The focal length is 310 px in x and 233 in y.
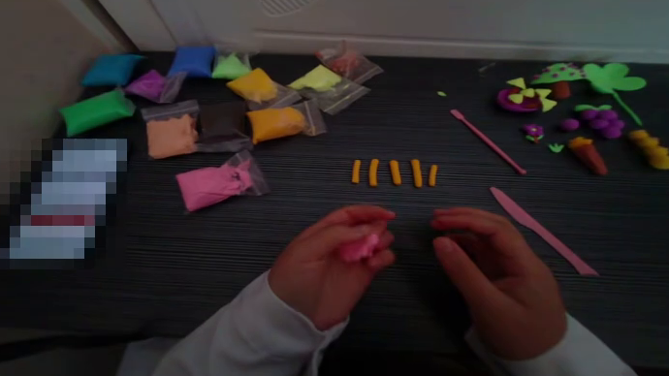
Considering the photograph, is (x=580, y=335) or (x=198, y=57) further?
(x=198, y=57)

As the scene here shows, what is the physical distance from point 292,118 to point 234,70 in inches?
4.77

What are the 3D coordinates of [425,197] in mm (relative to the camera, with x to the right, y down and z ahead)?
(84, 10, 301)

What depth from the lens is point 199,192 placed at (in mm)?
263

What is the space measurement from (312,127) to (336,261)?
16.3 cm

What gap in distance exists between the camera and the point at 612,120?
32.1 centimetres

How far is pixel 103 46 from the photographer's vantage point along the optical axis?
12.29 inches

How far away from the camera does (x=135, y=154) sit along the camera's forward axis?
0.30 m

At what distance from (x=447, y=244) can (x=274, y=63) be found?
340mm

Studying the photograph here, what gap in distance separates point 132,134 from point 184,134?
6.5 centimetres

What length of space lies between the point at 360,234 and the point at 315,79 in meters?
0.23

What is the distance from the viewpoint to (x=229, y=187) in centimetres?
27.2

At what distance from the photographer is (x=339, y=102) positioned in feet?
1.03

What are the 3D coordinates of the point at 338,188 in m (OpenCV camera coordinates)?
(0.004, 0.000, 0.295)

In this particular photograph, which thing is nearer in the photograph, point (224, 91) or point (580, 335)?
point (580, 335)

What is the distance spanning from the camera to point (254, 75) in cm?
31.9

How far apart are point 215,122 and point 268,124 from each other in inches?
2.17

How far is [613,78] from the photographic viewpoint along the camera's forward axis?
35.1 centimetres

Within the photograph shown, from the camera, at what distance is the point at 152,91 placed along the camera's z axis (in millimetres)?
297

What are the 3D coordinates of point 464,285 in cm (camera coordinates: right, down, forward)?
(7.7, 7.5, 21.3)
